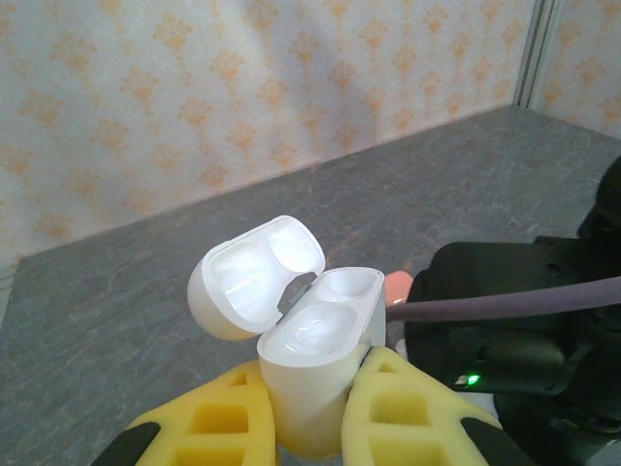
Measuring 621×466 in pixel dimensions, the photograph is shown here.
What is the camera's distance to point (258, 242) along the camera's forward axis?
0.100 m

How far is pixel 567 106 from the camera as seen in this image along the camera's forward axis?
33.81 inches

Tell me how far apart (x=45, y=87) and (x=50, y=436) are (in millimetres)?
466

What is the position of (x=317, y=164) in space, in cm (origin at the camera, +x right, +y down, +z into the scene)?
(2.5, -14.3, 78.9)

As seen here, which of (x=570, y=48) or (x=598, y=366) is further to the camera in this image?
(x=570, y=48)

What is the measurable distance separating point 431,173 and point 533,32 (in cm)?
45.1

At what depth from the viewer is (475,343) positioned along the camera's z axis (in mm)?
157

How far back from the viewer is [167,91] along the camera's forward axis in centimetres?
61.9

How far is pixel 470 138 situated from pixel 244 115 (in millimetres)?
476

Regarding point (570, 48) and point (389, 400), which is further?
point (570, 48)

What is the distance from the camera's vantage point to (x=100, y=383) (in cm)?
43.7

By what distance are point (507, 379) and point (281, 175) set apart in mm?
651

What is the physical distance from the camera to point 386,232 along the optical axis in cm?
59.4

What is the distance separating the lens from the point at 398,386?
0.071 meters

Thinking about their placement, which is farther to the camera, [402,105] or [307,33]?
[402,105]

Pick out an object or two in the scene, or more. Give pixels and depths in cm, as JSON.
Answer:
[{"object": "case", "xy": [319, 344], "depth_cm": 8.2}]

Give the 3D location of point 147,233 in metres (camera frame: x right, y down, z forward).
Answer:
(-0.278, -0.001, 0.665)

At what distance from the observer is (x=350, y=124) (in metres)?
0.793
